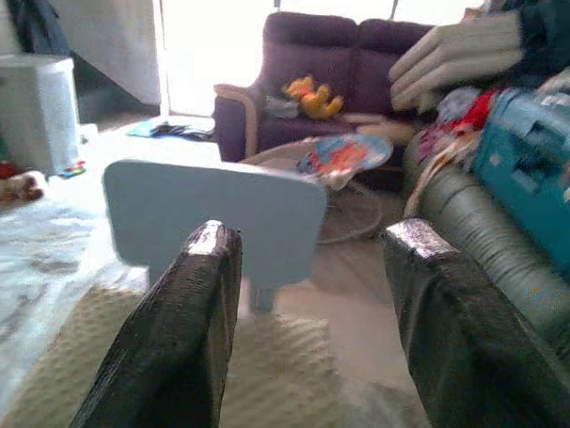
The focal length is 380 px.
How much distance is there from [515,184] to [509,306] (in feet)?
3.397

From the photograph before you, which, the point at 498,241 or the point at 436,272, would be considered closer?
the point at 436,272

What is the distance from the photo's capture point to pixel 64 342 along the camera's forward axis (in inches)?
22.89

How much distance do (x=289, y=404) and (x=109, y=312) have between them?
321mm

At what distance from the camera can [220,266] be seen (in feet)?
0.241

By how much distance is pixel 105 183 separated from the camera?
24.83 inches

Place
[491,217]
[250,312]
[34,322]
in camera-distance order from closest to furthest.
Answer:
[250,312]
[491,217]
[34,322]

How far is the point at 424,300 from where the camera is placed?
2.92 inches

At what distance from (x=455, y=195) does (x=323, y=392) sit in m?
0.828

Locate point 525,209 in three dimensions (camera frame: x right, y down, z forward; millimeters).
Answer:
(562, -11, 897)

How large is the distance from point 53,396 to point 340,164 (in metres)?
1.375

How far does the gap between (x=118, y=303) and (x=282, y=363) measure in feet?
0.957

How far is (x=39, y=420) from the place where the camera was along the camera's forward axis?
1.627 ft

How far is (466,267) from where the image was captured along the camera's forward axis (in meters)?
0.072

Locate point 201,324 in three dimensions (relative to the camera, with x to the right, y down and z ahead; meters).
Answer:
(-0.013, 0.017, 0.061)

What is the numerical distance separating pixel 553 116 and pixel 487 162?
0.256 meters

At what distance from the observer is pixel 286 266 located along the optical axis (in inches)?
25.95

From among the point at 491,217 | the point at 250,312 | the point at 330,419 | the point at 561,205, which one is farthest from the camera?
the point at 491,217

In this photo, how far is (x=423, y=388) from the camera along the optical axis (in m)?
0.076

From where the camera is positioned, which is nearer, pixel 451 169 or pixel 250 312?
pixel 250 312

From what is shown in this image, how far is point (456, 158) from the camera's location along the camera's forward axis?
50.32 inches

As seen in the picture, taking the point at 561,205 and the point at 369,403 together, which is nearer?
the point at 561,205

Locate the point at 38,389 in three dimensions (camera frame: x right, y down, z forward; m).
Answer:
(-0.331, 0.236, 0.524)
